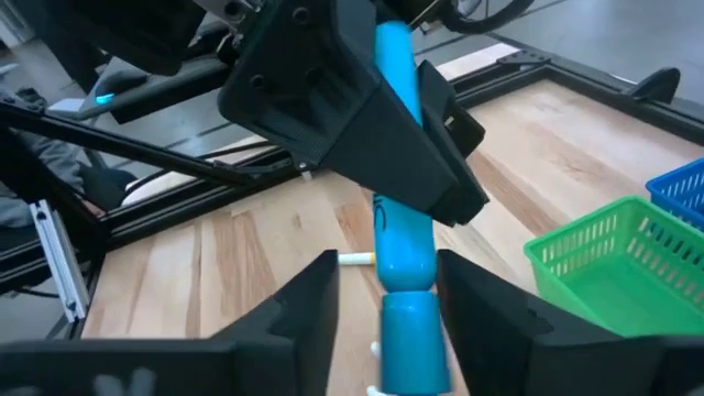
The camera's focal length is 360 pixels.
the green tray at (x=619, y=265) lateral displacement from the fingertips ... Right 22.4cm.
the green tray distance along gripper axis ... 17.5cm.
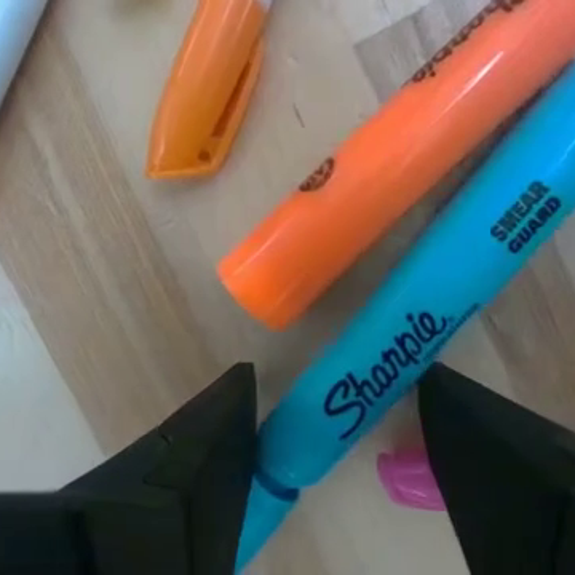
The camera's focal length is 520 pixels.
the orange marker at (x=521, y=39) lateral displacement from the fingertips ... Right 2.8cm.
